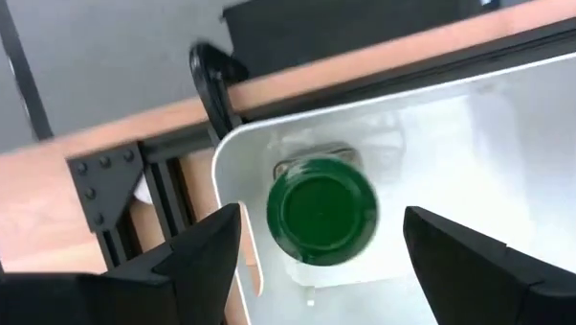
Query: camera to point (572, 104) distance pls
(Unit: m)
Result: approximately 0.205 m
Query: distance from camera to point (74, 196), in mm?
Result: approximately 262 mm
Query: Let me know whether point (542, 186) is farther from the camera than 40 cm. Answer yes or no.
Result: no
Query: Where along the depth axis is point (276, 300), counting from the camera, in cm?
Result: approximately 19.6 cm
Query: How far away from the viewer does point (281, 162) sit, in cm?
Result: approximately 23.5 cm
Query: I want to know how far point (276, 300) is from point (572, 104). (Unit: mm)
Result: approximately 234 mm
